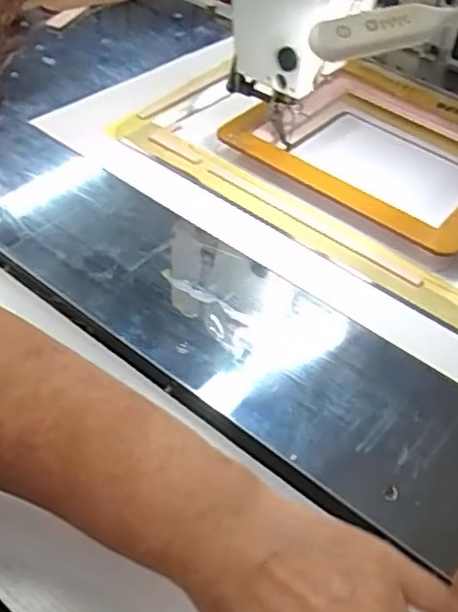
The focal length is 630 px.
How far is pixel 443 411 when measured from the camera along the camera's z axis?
399 mm

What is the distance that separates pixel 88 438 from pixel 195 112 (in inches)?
16.55

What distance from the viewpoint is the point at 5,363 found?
0.291 metres

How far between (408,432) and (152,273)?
215mm

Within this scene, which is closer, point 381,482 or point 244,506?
point 244,506

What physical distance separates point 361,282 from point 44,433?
0.280 metres

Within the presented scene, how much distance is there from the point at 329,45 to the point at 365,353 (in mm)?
199

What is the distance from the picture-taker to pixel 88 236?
1.604 ft

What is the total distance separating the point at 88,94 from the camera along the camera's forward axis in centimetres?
63.7

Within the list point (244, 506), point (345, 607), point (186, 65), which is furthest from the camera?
point (186, 65)

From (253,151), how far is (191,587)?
38.0 centimetres

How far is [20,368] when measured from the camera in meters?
0.291

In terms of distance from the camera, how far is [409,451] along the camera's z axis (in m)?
0.377

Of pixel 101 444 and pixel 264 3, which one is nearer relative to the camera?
pixel 101 444

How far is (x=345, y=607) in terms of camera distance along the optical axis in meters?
0.258

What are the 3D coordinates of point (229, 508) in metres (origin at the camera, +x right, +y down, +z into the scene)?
(0.000, 0.091, 0.282)

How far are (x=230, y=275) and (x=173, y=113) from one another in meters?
0.169

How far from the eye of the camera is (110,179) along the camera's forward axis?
0.529 metres

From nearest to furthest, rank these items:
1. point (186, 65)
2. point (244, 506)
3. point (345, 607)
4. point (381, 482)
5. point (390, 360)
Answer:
point (345, 607)
point (244, 506)
point (381, 482)
point (390, 360)
point (186, 65)

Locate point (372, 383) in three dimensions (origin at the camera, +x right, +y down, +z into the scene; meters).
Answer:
(0.094, 0.051, 0.409)

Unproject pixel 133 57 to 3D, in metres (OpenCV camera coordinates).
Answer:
(-0.100, -0.263, 0.682)

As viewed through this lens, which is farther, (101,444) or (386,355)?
(386,355)

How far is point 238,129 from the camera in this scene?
22.34 inches
